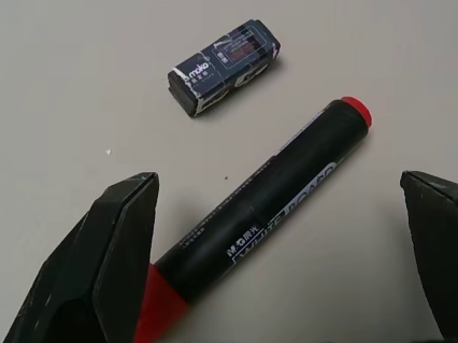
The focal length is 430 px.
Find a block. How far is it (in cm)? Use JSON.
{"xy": [223, 67], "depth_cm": 15.6}
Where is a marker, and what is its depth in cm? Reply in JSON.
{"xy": [263, 191], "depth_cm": 14.3}
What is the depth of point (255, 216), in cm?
14.0
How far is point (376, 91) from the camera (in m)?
0.171
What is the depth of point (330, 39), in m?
0.176
